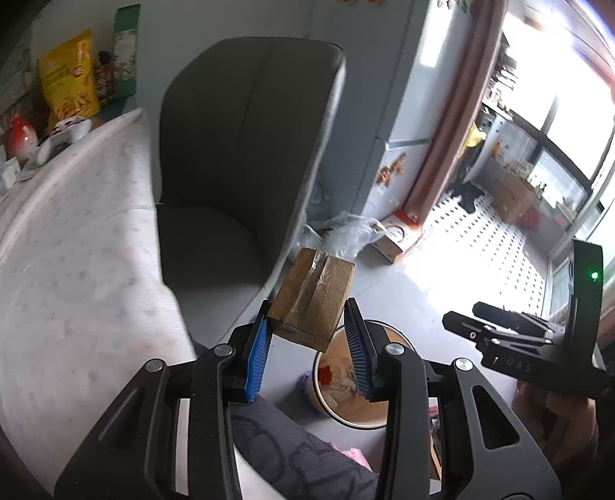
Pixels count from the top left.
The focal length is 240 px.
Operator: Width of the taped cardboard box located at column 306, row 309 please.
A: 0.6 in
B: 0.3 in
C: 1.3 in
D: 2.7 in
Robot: C
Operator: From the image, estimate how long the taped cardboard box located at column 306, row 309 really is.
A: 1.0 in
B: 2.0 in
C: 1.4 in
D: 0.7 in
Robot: B
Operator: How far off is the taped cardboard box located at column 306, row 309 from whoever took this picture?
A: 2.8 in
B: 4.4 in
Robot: B
